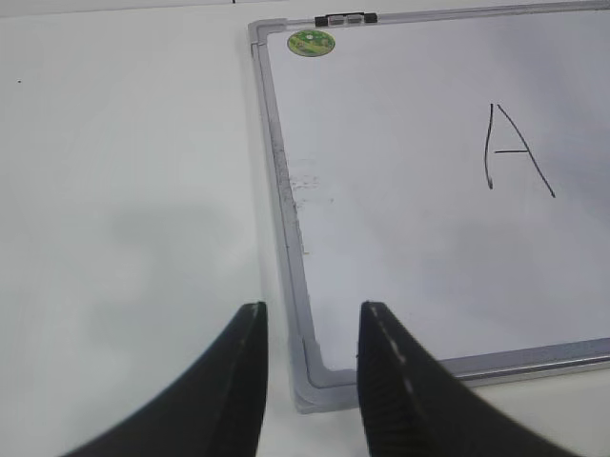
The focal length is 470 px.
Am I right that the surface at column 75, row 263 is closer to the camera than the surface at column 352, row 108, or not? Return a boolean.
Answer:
True
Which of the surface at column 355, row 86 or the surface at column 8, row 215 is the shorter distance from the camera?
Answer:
The surface at column 8, row 215
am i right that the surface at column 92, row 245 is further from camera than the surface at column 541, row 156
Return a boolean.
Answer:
False
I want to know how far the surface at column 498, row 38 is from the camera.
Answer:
55.7 centimetres
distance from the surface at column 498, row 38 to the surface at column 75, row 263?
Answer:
51.0 centimetres
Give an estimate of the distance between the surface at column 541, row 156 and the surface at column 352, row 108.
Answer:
18.4 centimetres
